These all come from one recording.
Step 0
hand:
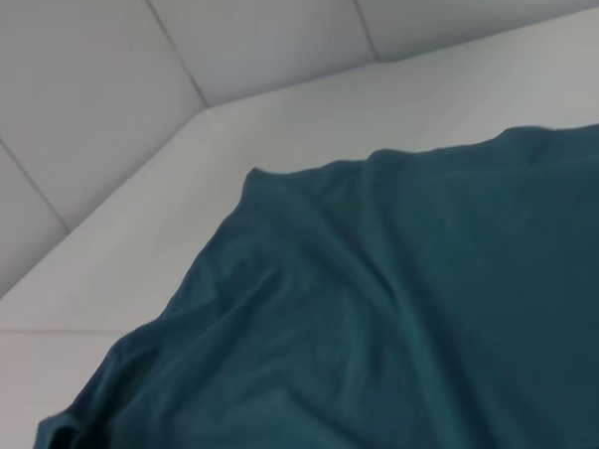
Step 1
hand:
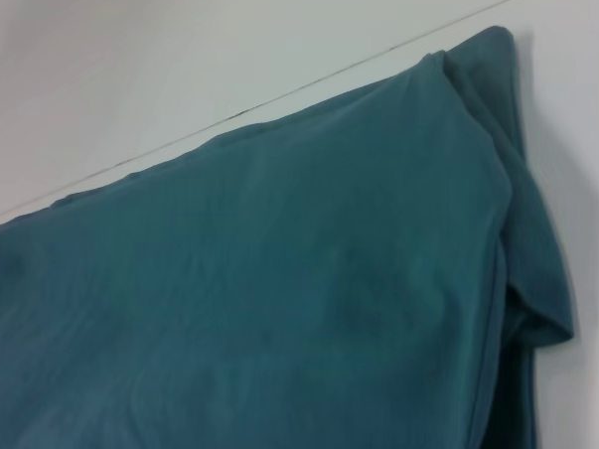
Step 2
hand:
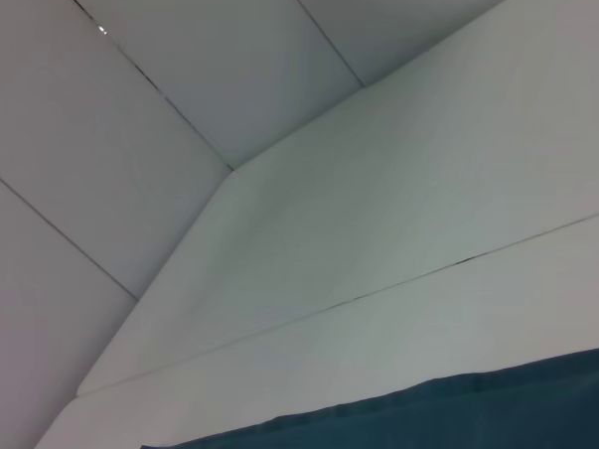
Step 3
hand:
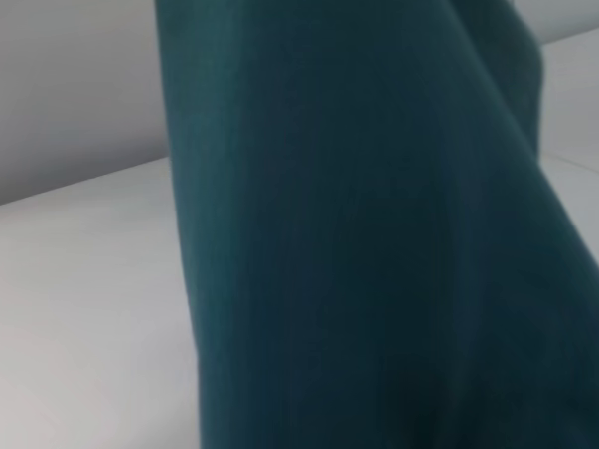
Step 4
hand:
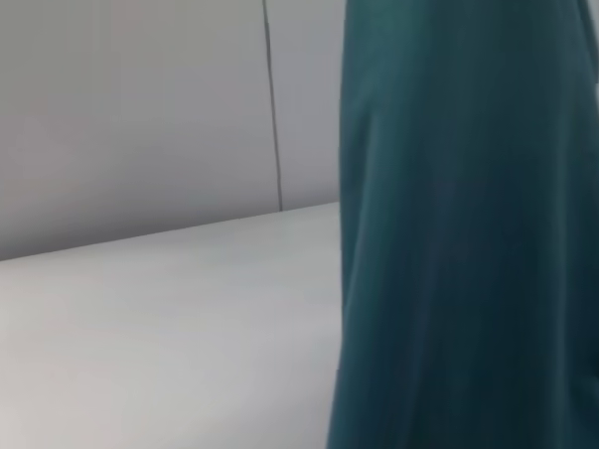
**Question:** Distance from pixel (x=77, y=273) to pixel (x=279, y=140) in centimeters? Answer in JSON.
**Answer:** {"result_cm": 31.2}

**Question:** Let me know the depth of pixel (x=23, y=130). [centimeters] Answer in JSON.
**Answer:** {"result_cm": 66.4}

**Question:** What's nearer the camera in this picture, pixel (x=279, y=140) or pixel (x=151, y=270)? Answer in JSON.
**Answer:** {"result": "pixel (x=151, y=270)"}

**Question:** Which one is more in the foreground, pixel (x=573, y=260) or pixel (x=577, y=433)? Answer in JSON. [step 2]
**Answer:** {"result": "pixel (x=577, y=433)"}

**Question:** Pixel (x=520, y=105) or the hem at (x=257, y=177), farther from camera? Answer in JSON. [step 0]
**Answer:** {"result": "hem at (x=257, y=177)"}

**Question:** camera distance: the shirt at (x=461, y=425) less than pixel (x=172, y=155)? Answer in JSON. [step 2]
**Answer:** {"result": true}

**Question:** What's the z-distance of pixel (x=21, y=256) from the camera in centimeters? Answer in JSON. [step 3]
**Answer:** {"result_cm": 48.6}

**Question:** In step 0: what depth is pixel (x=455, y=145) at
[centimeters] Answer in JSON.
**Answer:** {"result_cm": 62.9}

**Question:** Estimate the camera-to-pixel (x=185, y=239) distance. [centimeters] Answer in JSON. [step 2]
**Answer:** {"result_cm": 118.0}

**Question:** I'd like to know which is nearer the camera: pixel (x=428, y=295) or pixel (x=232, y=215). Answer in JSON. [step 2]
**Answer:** {"result": "pixel (x=428, y=295)"}

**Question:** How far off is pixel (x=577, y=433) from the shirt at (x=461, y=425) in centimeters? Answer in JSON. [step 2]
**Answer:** {"result_cm": 7.4}

